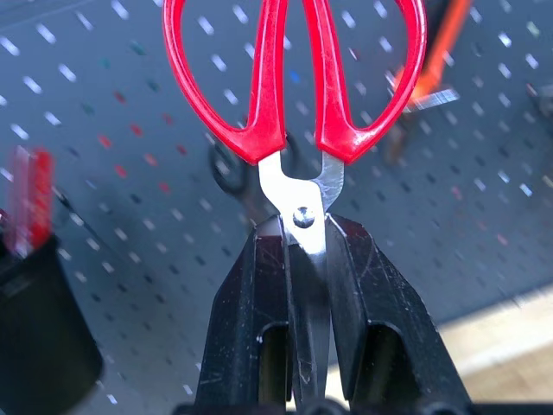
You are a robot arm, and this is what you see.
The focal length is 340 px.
Point x=545, y=343: less than 100mm from camera? -> No
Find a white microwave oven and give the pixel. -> I'd need a view that shows the white microwave oven, and this one doesn't.
Need depth of the scissors @ x=268, y=78 from the camera. Report lengths in millimetres. -> Approximately 97mm
Say the depth of point x=473, y=308. Report lengths in millimetres. -> Approximately 374mm
